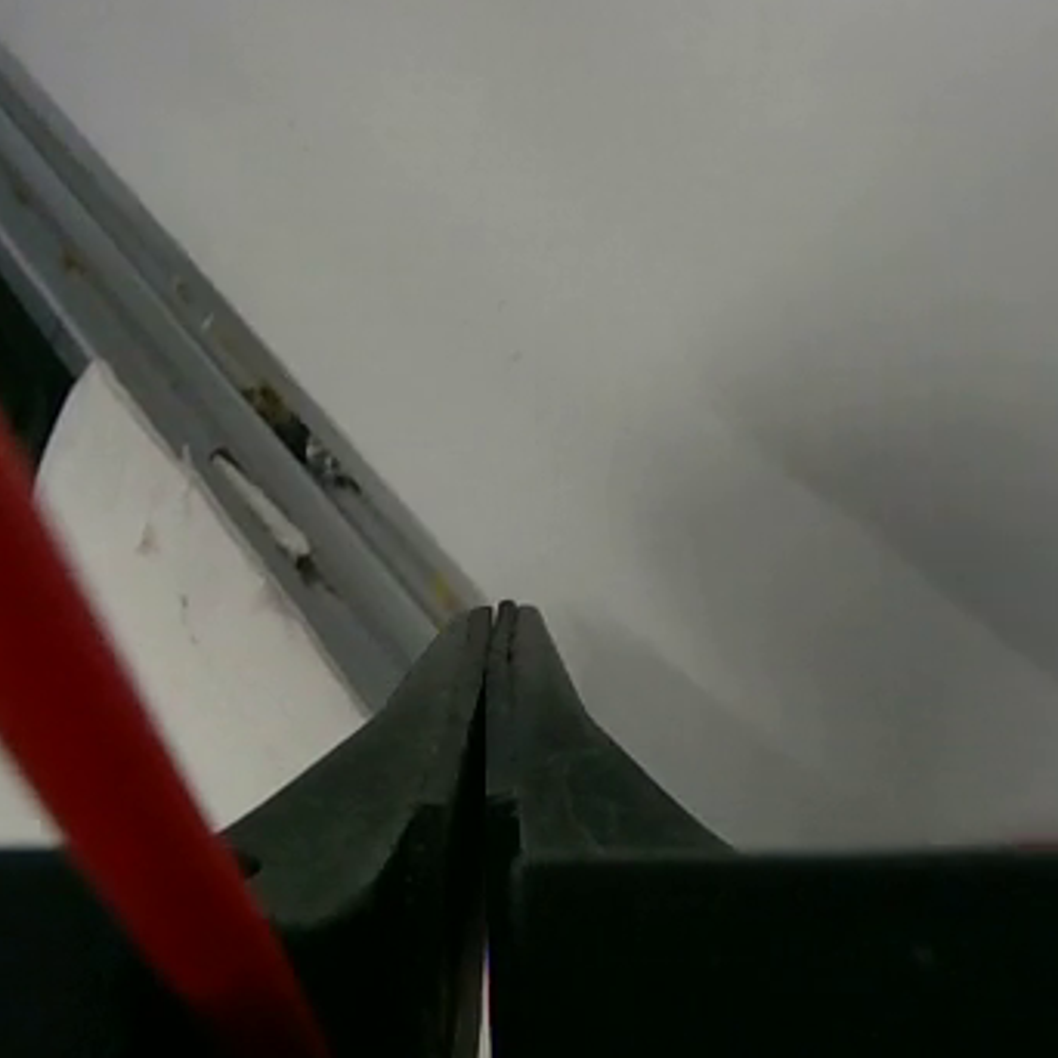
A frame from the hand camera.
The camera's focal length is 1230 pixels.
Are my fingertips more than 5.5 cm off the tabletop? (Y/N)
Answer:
N
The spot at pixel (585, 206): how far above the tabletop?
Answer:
roughly 0.0 cm
